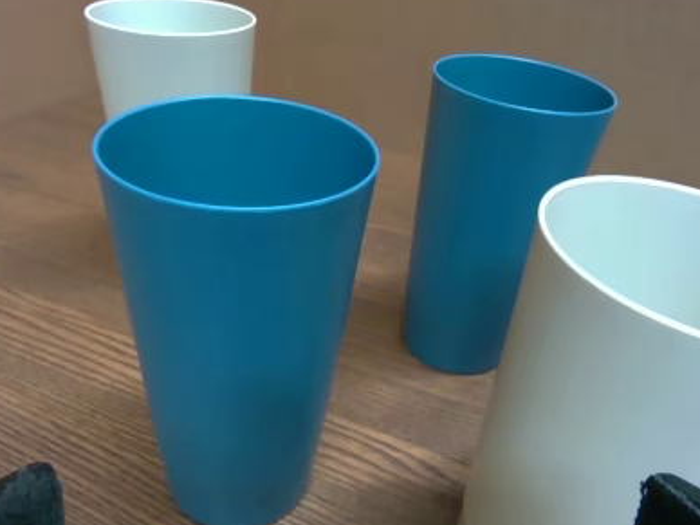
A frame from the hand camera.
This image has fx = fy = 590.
From the lens, the spot at <644, 354> is about 14.0 cm away.
Comparing how far the spot at <668, 491> and the spot at <143, 302> are from the camera, the nearer is the spot at <668, 491>.
From where the picture was taken, the spot at <78, 71> is about 64.5 cm away.
Looking through the camera, the spot at <574, 253> is about 20.6 cm away.
From the lens, the spot at <110, 502> is about 25.8 cm away.
From the lens, the spot at <257, 249> is about 16.3 cm away.
